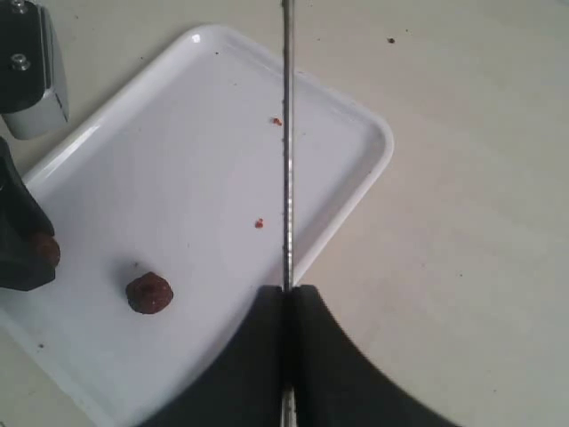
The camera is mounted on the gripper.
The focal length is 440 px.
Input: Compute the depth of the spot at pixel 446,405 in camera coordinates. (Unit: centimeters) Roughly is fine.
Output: 25
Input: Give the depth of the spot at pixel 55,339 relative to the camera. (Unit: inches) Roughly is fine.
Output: 11
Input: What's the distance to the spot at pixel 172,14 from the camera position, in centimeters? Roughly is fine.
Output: 37
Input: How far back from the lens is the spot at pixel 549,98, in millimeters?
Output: 317
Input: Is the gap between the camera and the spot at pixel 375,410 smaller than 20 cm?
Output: Yes
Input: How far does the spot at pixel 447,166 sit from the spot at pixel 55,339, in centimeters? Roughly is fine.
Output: 27
